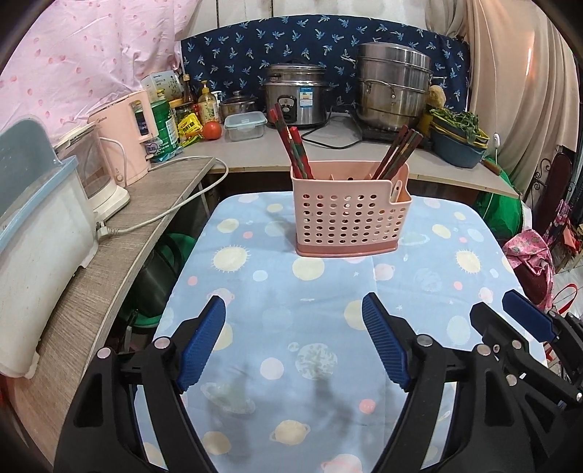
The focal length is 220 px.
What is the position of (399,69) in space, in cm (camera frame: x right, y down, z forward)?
(33.8, -52.6, 50.0)

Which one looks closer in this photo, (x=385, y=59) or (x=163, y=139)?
(x=385, y=59)

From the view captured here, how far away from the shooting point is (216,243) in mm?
417

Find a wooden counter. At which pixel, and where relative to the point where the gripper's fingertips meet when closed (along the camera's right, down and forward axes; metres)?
(122, 223), offset (-0.355, -0.061, 0.239)

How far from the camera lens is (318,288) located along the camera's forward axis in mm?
333

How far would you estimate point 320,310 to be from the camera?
0.998 feet

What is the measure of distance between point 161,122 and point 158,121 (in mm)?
11

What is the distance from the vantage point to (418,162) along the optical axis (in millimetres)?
596

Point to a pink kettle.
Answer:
(126,138)

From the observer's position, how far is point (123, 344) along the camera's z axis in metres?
0.396

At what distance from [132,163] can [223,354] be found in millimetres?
547

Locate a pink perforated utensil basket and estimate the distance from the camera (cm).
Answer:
(350,218), 32.5 cm

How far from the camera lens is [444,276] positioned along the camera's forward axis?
32.1 centimetres

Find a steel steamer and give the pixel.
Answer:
(394, 91)

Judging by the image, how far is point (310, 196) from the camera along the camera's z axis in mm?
304

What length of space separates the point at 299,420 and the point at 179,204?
16.03 inches

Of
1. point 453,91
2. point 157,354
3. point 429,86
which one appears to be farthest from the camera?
point 453,91

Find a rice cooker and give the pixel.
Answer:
(295, 98)

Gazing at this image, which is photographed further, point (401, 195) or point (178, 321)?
point (401, 195)

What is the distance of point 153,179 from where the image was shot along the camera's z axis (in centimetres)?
50.3

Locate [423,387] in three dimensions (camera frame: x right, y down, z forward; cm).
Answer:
(4.1, 4.7, 4.9)

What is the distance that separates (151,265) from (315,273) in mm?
413

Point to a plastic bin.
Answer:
(33, 233)
